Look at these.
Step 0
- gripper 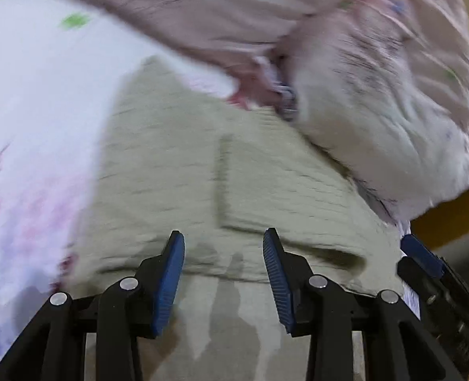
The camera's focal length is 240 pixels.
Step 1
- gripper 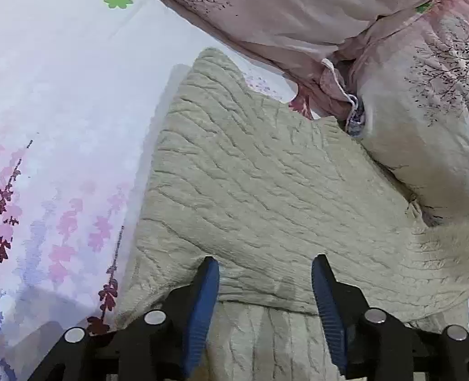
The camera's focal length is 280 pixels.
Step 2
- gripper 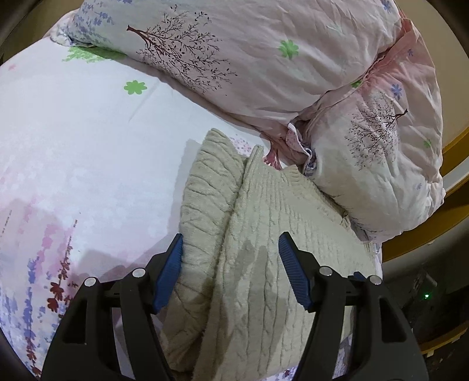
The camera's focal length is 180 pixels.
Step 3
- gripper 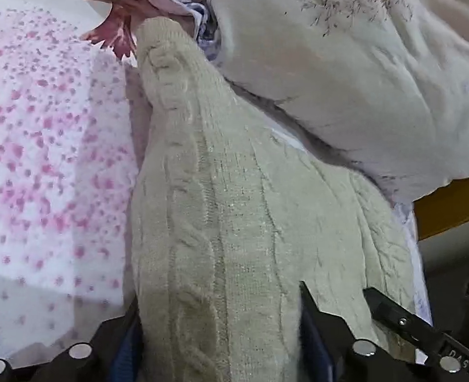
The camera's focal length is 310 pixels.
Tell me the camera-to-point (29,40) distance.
4.8 inches
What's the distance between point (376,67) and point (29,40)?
9.4 inches
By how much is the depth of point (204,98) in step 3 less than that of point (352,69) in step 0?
4.6 inches
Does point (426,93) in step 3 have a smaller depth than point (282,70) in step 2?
no
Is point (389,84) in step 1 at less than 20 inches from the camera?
yes
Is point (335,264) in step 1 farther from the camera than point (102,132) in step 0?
yes
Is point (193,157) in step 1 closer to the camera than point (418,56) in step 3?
yes
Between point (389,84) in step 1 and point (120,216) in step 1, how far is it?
10.8 inches
